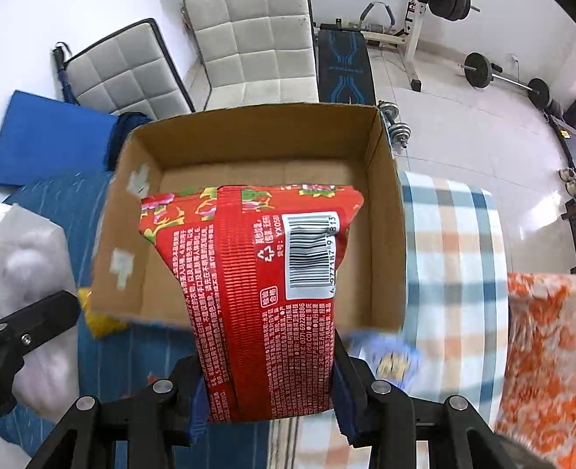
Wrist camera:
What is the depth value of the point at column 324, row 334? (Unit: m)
0.084 meters
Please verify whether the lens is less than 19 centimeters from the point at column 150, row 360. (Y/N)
N
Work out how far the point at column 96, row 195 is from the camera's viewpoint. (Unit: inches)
14.3 inches
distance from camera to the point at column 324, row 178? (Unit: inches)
13.0 inches
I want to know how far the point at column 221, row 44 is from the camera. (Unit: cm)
67.5 centimeters
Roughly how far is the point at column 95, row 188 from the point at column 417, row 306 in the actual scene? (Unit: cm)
50.6 centimeters
